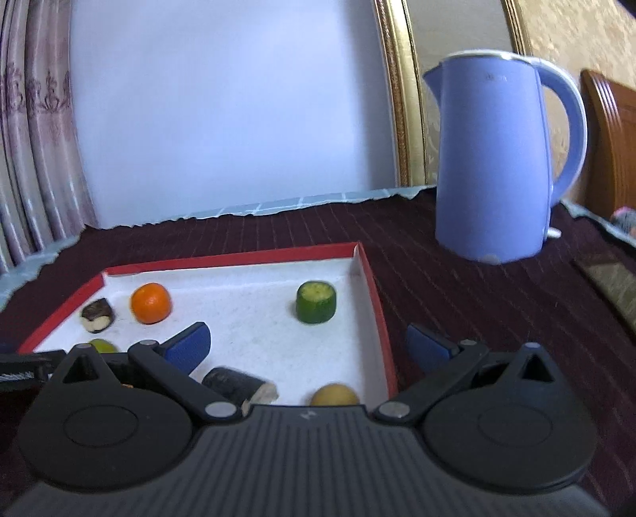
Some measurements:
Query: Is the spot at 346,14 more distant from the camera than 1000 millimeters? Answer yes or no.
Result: no
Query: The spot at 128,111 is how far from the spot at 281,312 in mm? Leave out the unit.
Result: 1027
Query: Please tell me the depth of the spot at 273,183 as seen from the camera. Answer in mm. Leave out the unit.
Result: 875
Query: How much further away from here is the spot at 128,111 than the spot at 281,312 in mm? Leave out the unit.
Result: 585
